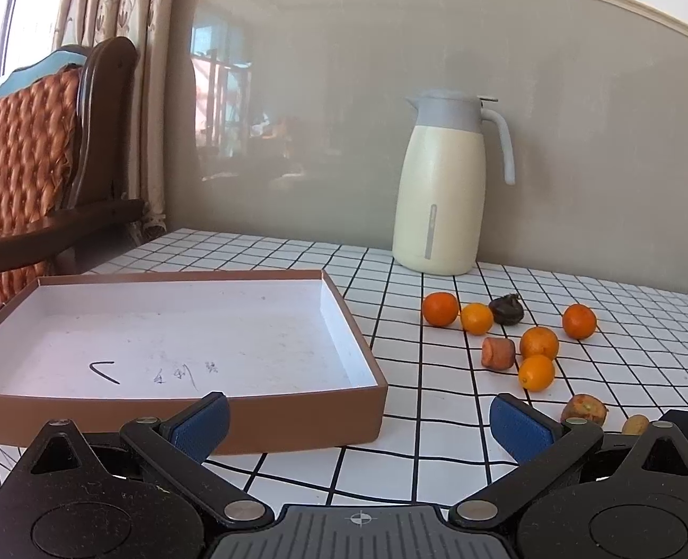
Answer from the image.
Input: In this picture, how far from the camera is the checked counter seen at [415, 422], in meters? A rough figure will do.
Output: 0.27 metres
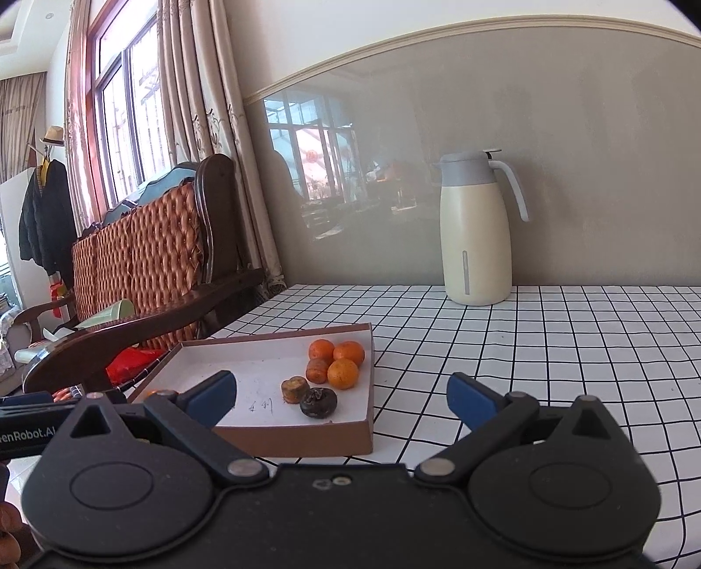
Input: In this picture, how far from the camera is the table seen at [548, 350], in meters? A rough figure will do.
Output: 0.39 metres
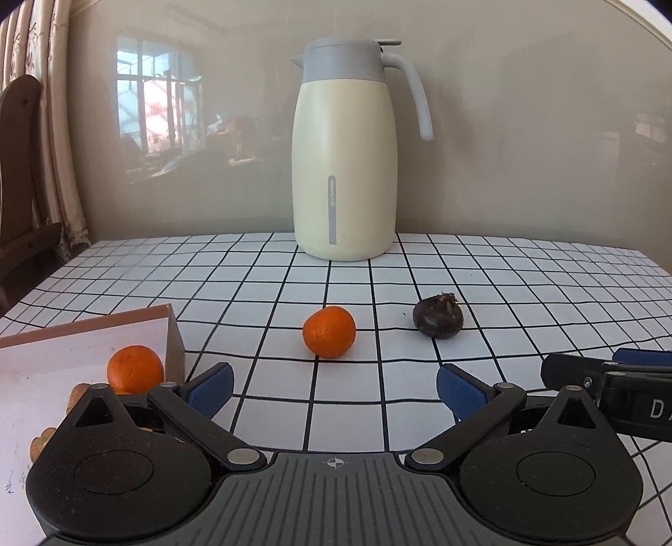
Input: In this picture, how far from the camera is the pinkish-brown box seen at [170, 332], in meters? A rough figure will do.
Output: 0.20 metres
